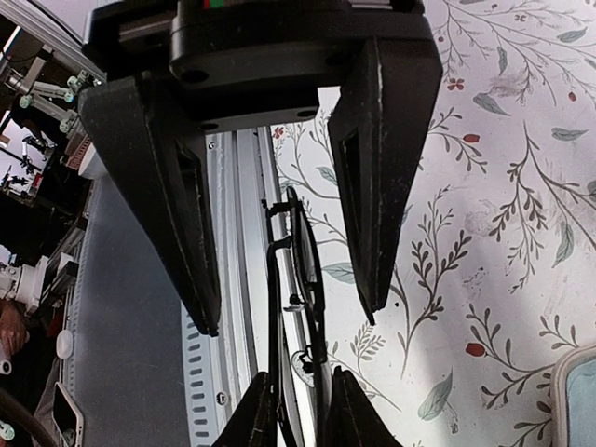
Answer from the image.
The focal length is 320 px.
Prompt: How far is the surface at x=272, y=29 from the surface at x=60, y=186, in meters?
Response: 3.358

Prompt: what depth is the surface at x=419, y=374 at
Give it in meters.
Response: 0.152

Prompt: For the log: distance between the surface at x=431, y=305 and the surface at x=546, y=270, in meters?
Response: 0.068

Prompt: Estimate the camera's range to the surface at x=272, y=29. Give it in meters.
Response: 0.066

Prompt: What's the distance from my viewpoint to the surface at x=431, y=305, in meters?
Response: 0.164

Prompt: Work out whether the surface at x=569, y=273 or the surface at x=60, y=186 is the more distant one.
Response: surface at x=60, y=186

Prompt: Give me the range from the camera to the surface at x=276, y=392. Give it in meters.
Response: 0.079

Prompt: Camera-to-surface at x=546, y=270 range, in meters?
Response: 0.132

